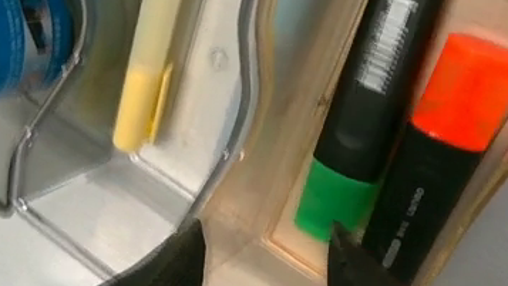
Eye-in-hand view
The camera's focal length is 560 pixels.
How far across, left or right, is the orange cap from the jaws in metres? Format: JSON Count right as positive. Answer: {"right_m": 0.065}
What distance separates the green highlighter at column 369, row 106 from the camera in metres? Format: JSON Answer: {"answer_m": 0.195}
Under 0.09m from my fingertips to the yellow-ended highlighter at column 148, row 77? Format: JSON Answer: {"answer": false}
Give the horizontal offset in the image from the fingertips to the green highlighter at column 369, row 106. Report lengths in metres. Format: JSON Positive means right. Answer: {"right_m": 0.034}
